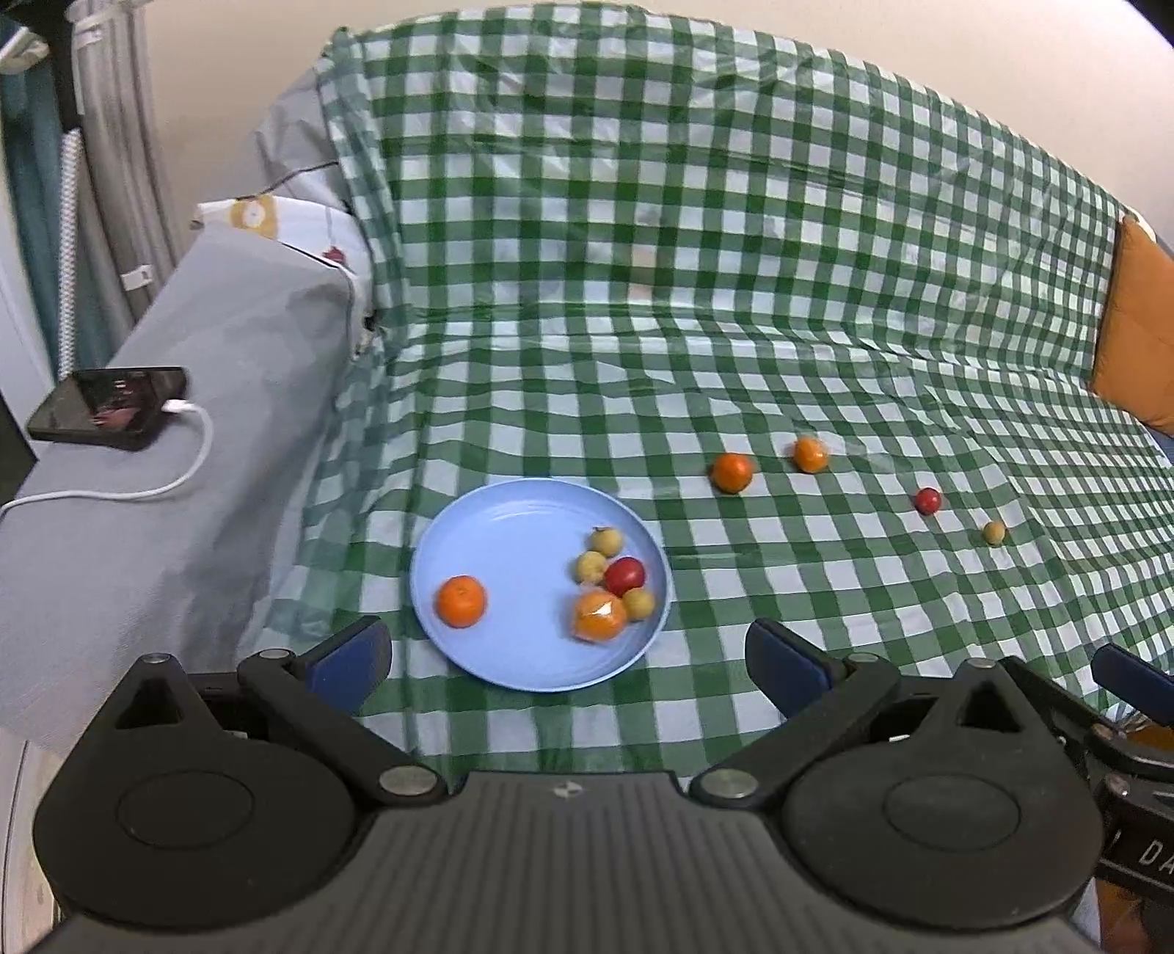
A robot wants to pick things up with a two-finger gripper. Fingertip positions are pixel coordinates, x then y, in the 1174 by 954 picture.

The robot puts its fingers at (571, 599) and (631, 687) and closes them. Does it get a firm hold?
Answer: Yes

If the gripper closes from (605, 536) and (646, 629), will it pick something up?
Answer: No

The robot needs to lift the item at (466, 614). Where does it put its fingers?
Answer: [[572, 558], [677, 602]]

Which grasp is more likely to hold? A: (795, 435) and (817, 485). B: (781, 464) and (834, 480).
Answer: A

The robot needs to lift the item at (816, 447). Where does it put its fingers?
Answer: [[780, 451], [833, 467]]

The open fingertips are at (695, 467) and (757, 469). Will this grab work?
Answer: Yes

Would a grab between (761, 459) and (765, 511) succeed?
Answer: No

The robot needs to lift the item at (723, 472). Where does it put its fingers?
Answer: [[705, 470], [755, 481]]

